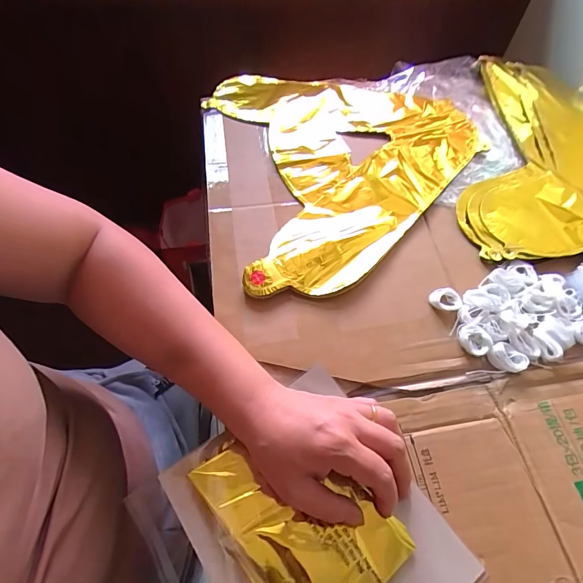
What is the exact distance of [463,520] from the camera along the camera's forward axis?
294 millimetres

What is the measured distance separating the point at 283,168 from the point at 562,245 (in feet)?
1.13

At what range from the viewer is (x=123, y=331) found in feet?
1.04

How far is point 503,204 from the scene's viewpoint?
46.9cm

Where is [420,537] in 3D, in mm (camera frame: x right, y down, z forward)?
(98, 187, 288)

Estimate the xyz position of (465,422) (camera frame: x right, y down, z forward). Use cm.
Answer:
(15.2, 11.5, 33.3)

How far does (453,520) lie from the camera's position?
0.965 ft

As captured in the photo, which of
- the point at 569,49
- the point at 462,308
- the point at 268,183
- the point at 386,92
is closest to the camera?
the point at 462,308

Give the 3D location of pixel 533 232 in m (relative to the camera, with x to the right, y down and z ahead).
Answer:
(0.290, -0.070, 0.454)

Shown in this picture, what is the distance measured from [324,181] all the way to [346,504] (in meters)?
0.36

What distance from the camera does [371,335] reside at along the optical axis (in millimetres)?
373

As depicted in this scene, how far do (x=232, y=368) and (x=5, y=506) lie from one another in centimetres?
15.0

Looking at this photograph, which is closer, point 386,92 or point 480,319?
point 480,319

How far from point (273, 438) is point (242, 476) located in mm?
57

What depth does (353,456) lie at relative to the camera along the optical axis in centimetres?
26.0

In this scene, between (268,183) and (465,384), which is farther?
(268,183)

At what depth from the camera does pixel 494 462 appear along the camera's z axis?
1.035 ft

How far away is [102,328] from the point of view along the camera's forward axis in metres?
0.32

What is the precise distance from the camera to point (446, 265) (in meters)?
0.43

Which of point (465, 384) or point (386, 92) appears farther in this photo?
point (386, 92)

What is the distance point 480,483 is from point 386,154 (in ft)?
1.27

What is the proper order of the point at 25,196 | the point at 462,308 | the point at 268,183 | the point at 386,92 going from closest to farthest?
the point at 25,196
the point at 462,308
the point at 268,183
the point at 386,92

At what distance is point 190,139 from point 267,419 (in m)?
0.66
